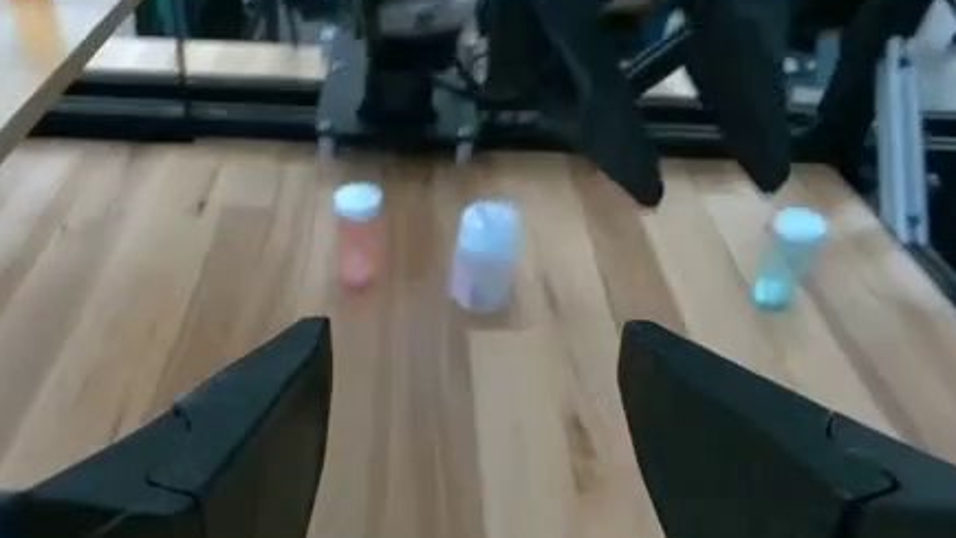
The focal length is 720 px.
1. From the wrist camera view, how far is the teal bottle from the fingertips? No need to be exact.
15 inches.
